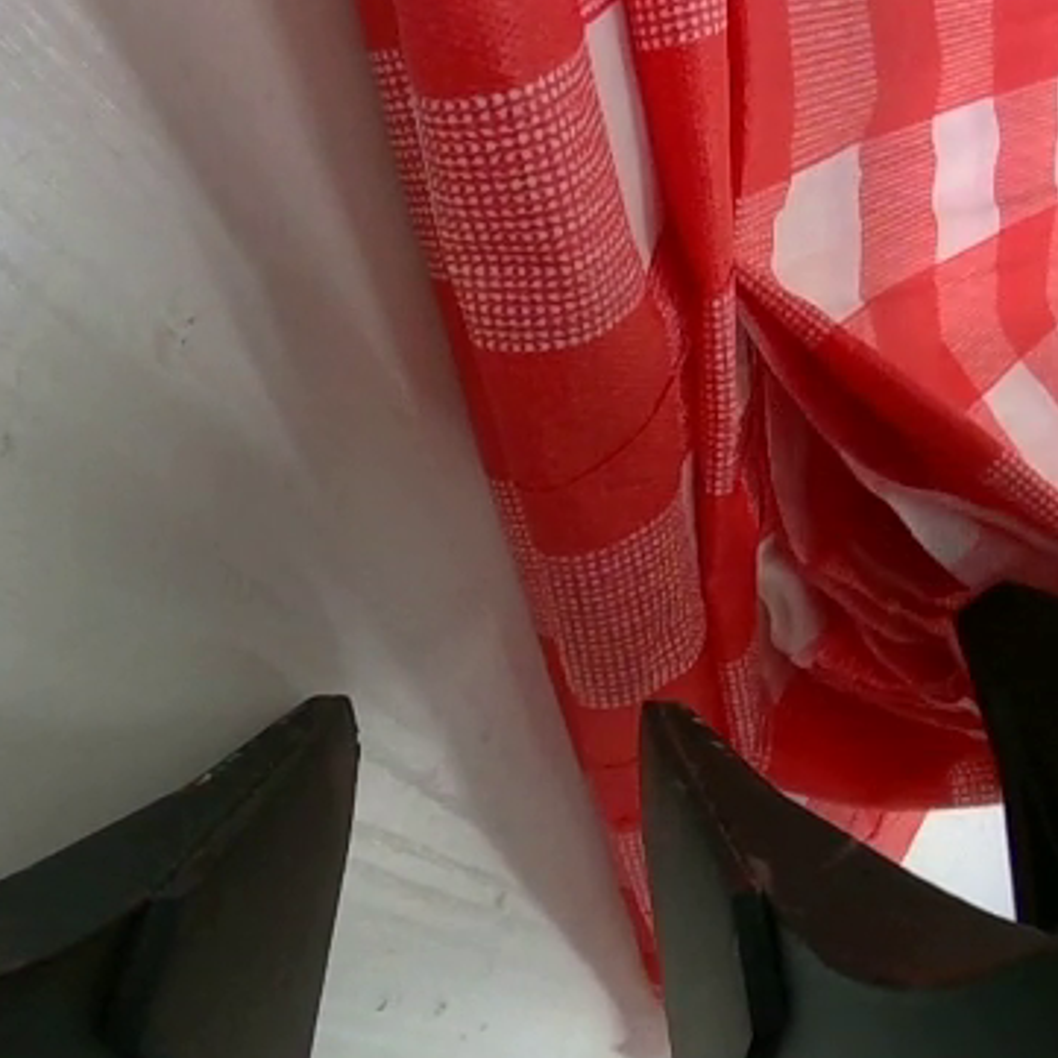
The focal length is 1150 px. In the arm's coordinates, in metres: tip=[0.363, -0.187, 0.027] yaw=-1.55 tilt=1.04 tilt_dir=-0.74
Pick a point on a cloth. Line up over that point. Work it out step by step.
Cloth: pixel (760, 153)
Going straight down, the gripper lands at: (404, 697)
Gap right in the picture ≈ 0.040 m
Gap up in the picture ≈ 0.074 m
Picture right, in the arm's axes = (cos(yaw), sin(yaw)) = (cos(-1.55), sin(-1.55)) = (0.021, -1.000)
Picture up, in the arm's axes = (-sin(yaw), cos(yaw)) = (1.000, 0.021)
Move = gap right * picture right + gap up * picture up = 0.040 * (0.021, -1.000) + 0.074 * (1.000, 0.021) = (0.075, -0.038) m
Target = tip + move = (0.363, -0.187) + (0.075, -0.038) = (0.438, -0.225) m
Distance to move = sqrt(0.075^2 + (-0.038)^2) = 0.084 m
Lined up before moving (within 0.02 m)? 0.084 >= 0.02, so no
